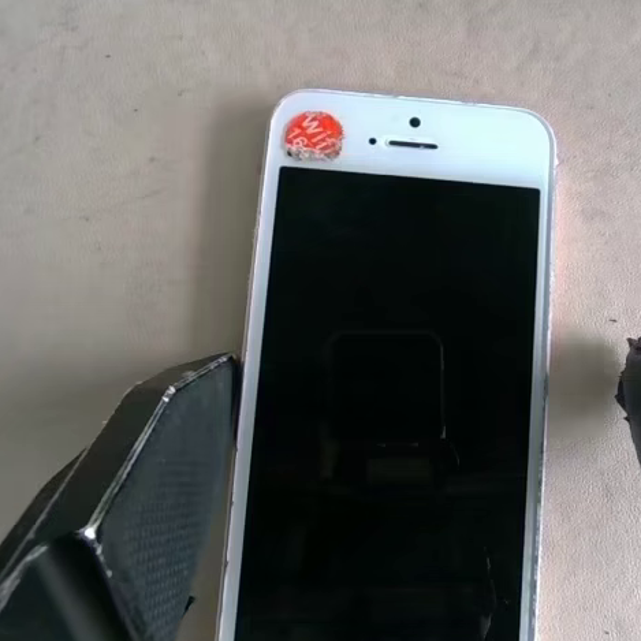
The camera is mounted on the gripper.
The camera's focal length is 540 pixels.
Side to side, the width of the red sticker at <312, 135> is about 0.012 metres.
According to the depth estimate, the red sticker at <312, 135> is 0.105 metres from the camera.
